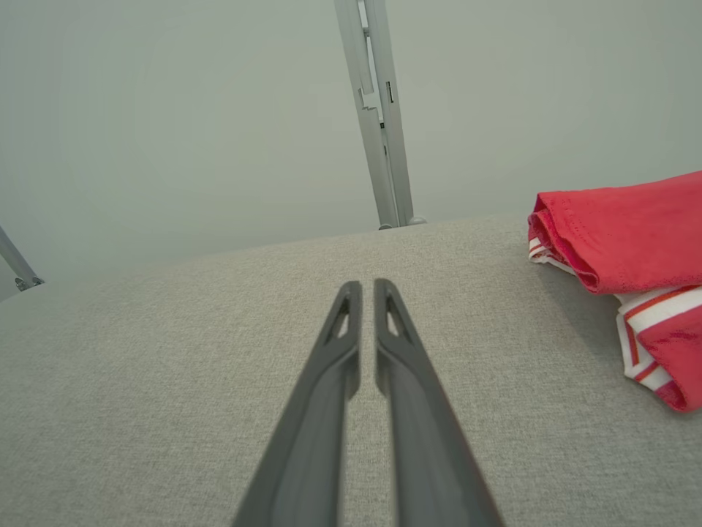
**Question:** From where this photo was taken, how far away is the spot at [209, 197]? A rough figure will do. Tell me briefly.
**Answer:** The spot at [209, 197] sits 0.79 meters from the camera.

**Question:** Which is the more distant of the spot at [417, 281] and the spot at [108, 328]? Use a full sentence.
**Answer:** Checking the spot at [417, 281] against the spot at [108, 328], the farther from the camera turns out to be the spot at [108, 328].

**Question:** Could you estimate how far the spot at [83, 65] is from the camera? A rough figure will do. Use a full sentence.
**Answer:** The distance from the camera to the spot at [83, 65] is 0.68 meters.

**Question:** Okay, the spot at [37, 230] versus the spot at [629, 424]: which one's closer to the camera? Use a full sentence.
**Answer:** Between the spot at [37, 230] and the spot at [629, 424], the one more in the foreground is the spot at [629, 424].

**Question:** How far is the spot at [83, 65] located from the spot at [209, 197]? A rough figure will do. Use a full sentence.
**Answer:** The 3D distance between the spot at [83, 65] and the spot at [209, 197] comes to 0.33 meters.

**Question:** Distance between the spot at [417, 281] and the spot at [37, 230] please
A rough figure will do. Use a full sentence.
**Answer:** The distance from the spot at [417, 281] to the spot at [37, 230] is 1.05 meters.

